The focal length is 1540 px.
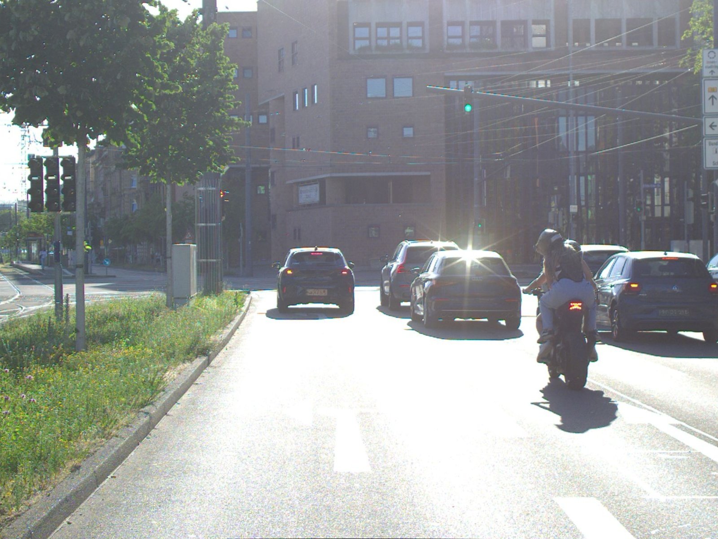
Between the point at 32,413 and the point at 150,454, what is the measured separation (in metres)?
1.13

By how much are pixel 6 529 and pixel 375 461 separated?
401 centimetres

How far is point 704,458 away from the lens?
36.8 feet

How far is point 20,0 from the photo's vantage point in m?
17.7

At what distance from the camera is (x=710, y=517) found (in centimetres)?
875

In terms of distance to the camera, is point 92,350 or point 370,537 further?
point 92,350

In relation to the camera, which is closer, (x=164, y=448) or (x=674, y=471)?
(x=674, y=471)

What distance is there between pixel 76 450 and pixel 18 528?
90.4 inches

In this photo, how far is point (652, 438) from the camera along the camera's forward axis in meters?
12.3

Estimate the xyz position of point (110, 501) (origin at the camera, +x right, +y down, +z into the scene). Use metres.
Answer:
(-1.47, 1.36, 9.07)

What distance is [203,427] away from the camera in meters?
12.6

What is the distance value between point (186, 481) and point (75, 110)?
8315 mm

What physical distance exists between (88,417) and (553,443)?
3.62m

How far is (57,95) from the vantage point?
55.0 feet

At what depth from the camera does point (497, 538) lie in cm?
814

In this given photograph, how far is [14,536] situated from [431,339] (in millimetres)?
17474

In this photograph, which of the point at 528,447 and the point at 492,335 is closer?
the point at 528,447

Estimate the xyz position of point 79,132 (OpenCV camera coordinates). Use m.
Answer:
(-3.13, -1.52, 17.18)

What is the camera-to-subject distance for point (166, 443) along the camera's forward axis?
466 inches

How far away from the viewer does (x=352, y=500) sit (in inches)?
369

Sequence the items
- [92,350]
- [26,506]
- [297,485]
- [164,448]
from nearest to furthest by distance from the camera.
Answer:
[26,506]
[297,485]
[164,448]
[92,350]

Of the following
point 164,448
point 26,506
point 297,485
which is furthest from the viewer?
point 164,448

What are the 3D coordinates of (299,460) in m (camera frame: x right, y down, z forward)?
(-0.42, 1.34, 10.88)
